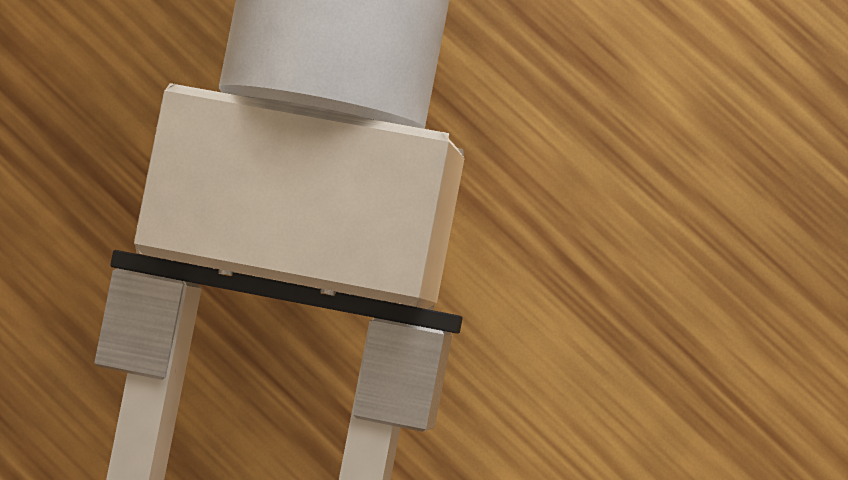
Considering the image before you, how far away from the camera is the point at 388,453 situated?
64.2 centimetres

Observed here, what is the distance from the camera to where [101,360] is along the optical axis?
2.136ft

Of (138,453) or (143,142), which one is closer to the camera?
(138,453)

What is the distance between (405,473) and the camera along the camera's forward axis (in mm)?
790

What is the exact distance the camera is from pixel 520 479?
0.790 meters

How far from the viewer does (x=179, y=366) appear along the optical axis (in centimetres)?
66.1

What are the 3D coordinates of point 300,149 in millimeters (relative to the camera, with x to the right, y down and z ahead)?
(-39, -29, 635)

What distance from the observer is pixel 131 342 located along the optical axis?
65.0 cm

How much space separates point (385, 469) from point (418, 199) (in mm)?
89

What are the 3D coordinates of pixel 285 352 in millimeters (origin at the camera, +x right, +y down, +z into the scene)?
(-56, 45, 798)

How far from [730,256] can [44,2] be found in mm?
300

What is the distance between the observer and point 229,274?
0.639m

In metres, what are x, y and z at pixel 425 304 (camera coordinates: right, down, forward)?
(0.001, 0.021, 0.658)

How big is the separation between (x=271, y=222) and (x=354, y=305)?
0.131ft

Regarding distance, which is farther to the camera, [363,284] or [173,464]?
[173,464]

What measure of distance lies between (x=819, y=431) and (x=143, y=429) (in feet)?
0.944

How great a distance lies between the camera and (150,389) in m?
0.650

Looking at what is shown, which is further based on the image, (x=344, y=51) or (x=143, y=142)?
(x=143, y=142)

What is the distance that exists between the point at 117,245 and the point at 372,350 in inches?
7.83

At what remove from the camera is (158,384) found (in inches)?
25.60
